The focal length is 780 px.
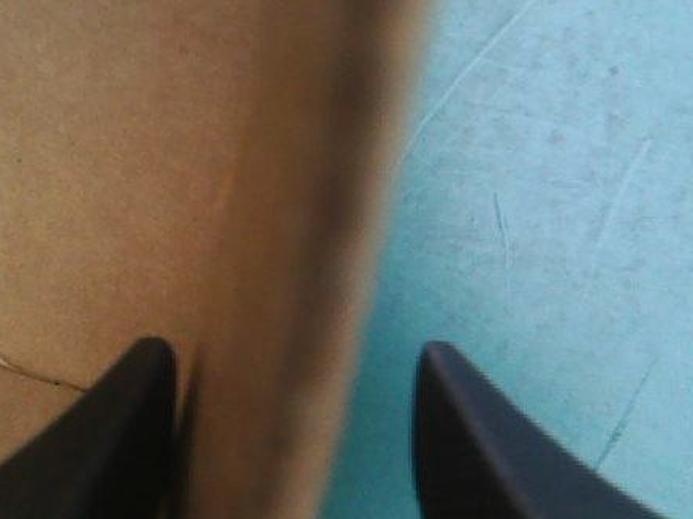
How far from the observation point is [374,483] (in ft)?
0.61

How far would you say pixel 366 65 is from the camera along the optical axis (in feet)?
0.61

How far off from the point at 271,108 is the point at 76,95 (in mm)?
49

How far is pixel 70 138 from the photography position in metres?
0.19

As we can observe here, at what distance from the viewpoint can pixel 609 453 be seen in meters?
0.19

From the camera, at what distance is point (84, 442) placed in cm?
8.7

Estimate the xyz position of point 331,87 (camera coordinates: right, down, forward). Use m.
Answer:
(-0.004, -0.042, 0.187)

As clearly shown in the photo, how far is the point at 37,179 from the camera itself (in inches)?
7.36

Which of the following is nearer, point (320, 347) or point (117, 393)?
point (117, 393)

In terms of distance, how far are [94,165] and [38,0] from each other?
4.4cm

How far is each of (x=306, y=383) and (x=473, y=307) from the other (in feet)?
0.14

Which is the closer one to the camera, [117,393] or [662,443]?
[117,393]

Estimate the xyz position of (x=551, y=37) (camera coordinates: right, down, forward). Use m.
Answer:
(0.048, -0.053, 0.185)

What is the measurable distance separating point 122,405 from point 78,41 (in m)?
0.12

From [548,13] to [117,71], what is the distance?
10.5 centimetres

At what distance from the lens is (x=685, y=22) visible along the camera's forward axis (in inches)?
7.27

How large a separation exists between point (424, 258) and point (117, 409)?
104 mm

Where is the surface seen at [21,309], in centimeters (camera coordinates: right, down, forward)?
(-7.9, 1.2, 18.7)

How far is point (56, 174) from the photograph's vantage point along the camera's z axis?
18.7 cm

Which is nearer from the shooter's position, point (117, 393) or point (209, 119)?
point (117, 393)

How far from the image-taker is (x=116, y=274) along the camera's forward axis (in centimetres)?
18.7
